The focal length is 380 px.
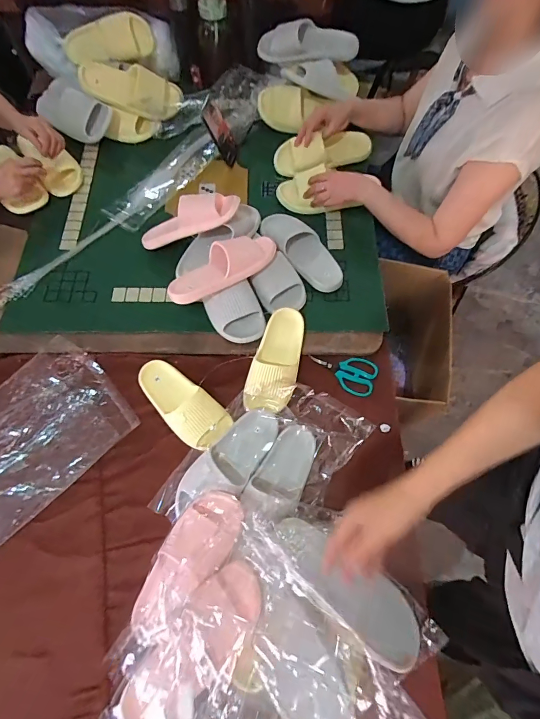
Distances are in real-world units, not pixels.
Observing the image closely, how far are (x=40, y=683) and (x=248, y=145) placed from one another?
1.309 m

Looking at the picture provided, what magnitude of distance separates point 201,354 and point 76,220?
52.8cm

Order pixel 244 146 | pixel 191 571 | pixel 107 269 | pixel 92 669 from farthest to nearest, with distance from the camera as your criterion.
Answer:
1. pixel 244 146
2. pixel 107 269
3. pixel 92 669
4. pixel 191 571

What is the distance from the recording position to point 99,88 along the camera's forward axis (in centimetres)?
106.0

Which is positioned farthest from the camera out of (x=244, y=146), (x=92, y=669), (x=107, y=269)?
(x=244, y=146)

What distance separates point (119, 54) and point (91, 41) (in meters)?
0.076

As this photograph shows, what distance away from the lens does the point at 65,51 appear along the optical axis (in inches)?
45.38

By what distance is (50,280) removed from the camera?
931 millimetres

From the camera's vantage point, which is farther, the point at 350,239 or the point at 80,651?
the point at 350,239

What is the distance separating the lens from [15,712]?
0.637m

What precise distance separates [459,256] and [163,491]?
1029 millimetres

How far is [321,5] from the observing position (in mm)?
1128

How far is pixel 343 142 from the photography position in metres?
1.076

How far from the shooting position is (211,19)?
106.2cm

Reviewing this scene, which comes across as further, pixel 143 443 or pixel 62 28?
pixel 62 28

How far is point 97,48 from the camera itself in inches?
44.70

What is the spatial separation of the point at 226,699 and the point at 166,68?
158.6 cm

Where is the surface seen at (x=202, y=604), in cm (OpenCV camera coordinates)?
(-10.0, 36.6, 56.4)

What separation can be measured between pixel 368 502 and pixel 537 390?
220 millimetres

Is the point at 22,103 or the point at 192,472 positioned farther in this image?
the point at 22,103

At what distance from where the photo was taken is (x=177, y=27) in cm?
111.7

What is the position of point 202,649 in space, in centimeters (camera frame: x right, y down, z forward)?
(-9.5, 40.9, 53.2)

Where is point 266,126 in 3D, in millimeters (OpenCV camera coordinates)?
(-10, -688, 1131)
